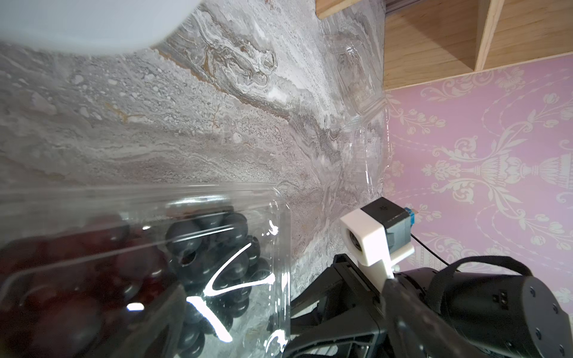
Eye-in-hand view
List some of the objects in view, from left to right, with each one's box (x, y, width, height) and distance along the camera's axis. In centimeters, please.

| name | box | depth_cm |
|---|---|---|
| dark grape | [178, 324, 23, 27] | 12.2 |
| wooden shelf | [384, 0, 94, 89] | 52.6 |

